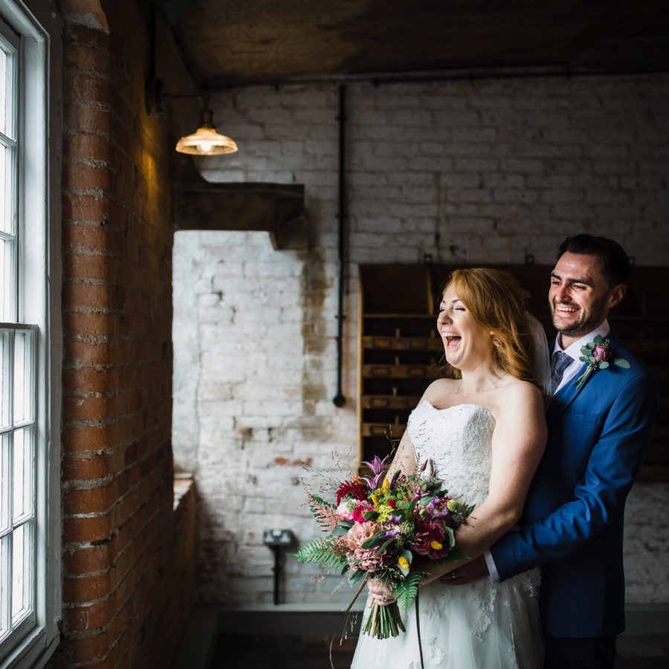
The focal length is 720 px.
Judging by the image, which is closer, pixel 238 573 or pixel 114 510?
pixel 114 510

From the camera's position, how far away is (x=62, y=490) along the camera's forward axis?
2184mm

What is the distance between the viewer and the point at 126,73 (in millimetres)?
2611

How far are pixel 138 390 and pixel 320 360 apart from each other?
1.69m

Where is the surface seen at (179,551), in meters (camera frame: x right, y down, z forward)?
(-0.83, 1.16, 3.82)

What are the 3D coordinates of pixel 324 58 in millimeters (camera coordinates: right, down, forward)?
(-57, -1572, 4078)

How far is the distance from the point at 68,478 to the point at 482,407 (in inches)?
51.0

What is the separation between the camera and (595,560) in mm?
2230

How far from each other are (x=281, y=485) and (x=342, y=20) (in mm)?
2640

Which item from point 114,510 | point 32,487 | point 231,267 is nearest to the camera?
point 32,487

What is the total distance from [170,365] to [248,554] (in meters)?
1.43

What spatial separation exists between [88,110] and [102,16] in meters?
0.29

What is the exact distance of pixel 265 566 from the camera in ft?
14.4

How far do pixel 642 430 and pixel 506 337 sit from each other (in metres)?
0.49

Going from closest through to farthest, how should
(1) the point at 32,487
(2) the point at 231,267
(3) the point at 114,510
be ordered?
1. (1) the point at 32,487
2. (3) the point at 114,510
3. (2) the point at 231,267

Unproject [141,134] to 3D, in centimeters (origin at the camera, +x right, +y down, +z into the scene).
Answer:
(-77, -80, 286)

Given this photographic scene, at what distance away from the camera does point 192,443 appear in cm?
438

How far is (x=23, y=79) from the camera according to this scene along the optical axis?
1.99m

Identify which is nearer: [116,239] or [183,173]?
[116,239]

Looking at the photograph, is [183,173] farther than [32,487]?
Yes

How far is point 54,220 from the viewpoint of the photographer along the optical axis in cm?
210

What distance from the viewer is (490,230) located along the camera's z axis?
4363mm

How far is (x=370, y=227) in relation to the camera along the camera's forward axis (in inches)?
172
